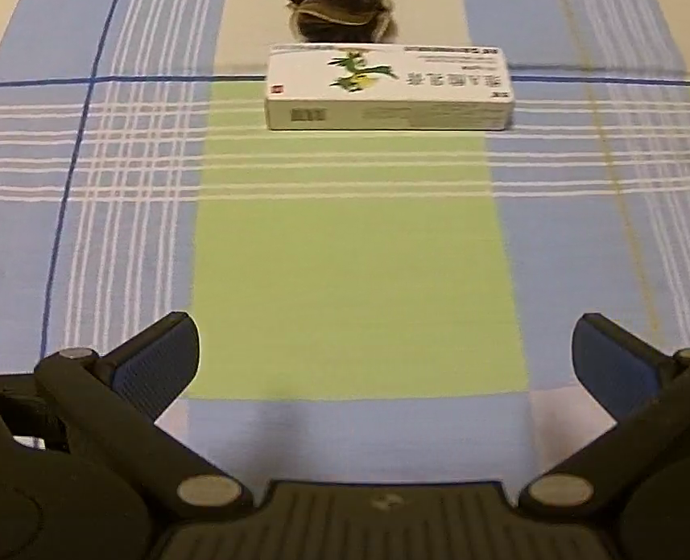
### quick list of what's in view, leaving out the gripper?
white box with a plant picture, dark brown item behind it, checked cloth

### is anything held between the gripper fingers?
no, nothing held

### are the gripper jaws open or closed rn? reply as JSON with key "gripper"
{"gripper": "open"}

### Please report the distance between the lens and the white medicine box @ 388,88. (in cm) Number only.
28.5

